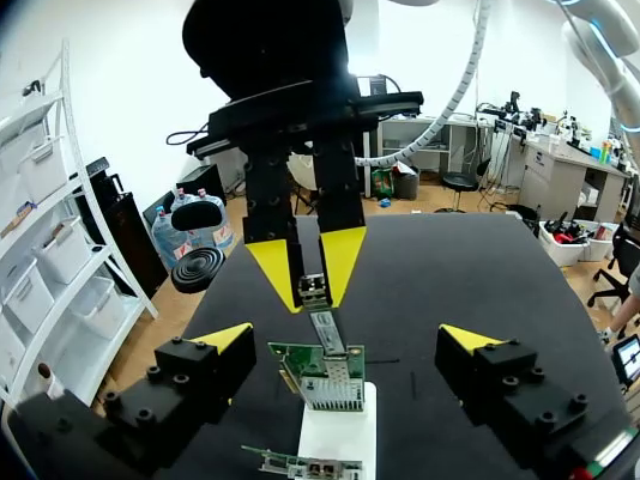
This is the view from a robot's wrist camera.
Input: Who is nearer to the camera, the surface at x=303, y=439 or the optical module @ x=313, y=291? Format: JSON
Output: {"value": "optical module @ x=313, y=291"}
